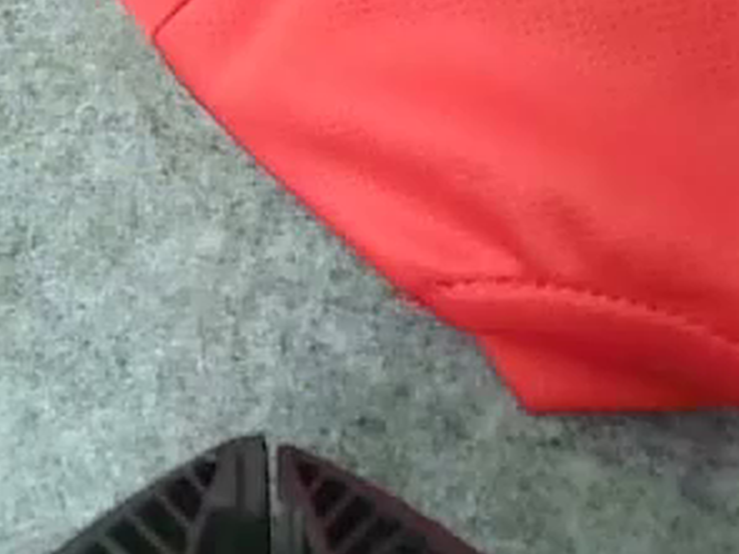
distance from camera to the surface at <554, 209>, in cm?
13.1 cm
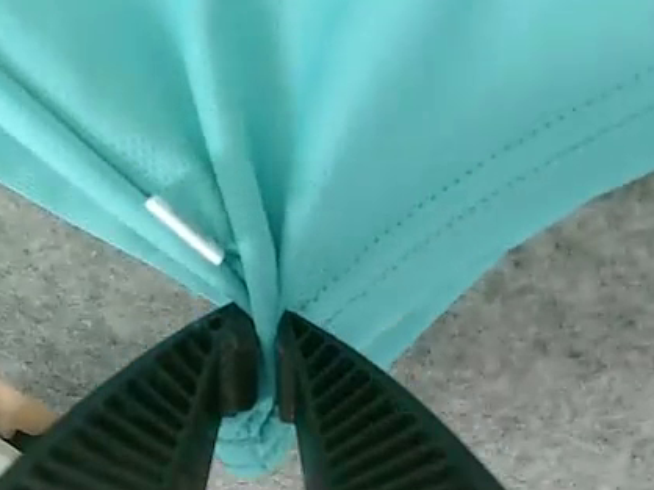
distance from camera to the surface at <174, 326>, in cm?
20.8 cm
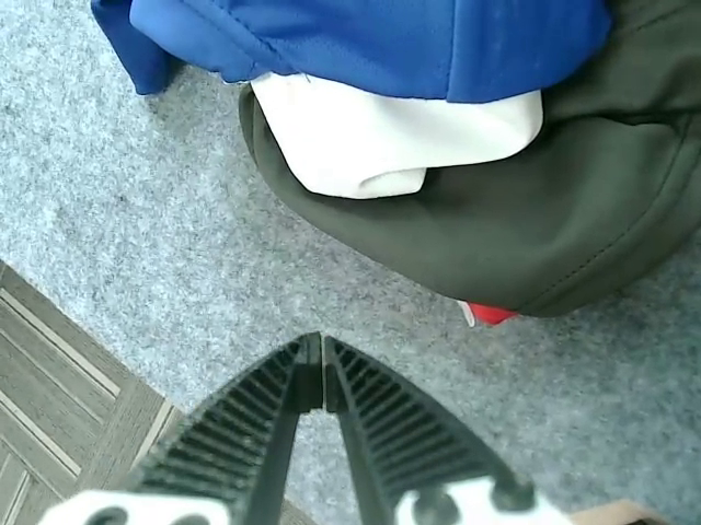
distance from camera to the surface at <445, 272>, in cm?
16.7 cm
